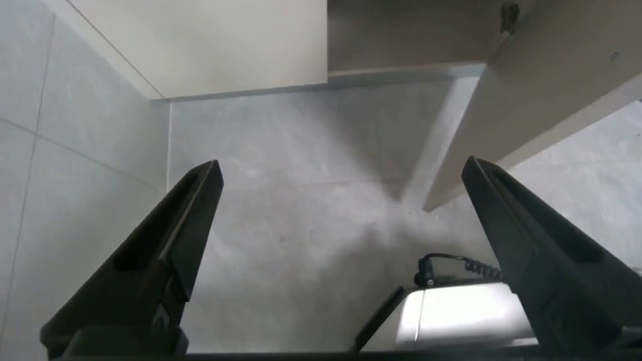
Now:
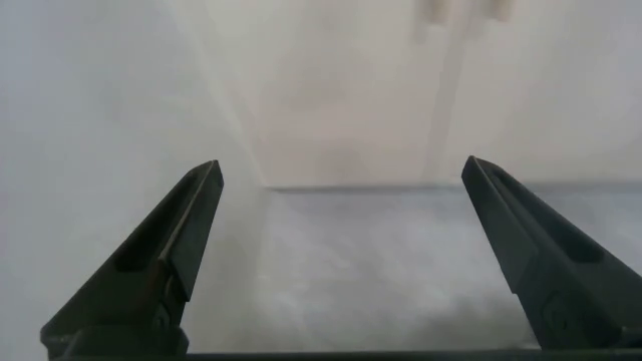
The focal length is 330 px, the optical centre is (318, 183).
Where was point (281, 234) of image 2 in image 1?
[179, 146]
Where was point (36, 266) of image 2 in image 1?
out of view
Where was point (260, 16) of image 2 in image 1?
out of view
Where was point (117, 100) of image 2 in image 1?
out of view
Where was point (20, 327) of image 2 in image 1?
out of view
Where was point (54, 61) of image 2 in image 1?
out of view
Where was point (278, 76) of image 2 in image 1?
out of view
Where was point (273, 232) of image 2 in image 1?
[170, 145]
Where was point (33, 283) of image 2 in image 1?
out of view
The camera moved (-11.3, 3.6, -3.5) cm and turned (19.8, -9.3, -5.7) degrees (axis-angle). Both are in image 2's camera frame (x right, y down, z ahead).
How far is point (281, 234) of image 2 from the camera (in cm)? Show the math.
Same point in image 1: (179, 146)
Lens distortion: small
Corrected for the turn = (179, 146) rotated by (-19.8, 9.3, 5.7) degrees = (236, 250)
Shift in x = 236 - 281 = -45 px
Pixels from centre = 236 - 318 = -82 px
Depth = (focal length * move right - pixels from centre * move ahead) / shift = (330 * (-11.3) - (-82) * (-3.5)) / (-45) = (-3729 - 287) / (-45) = -4016 / (-45) = 89.2 cm
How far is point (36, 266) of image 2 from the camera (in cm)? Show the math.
Same point in image 1: out of view, so can't triangulate
Depth by eye ~ 29.3 cm
